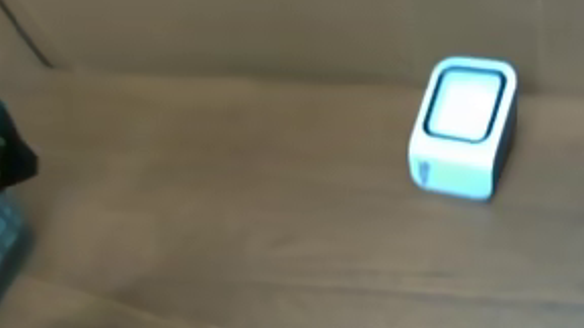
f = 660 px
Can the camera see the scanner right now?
yes

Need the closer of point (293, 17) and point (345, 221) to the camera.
Point (345, 221), by the look of it.

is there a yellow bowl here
no

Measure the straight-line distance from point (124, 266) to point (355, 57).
Around 15.4 in.

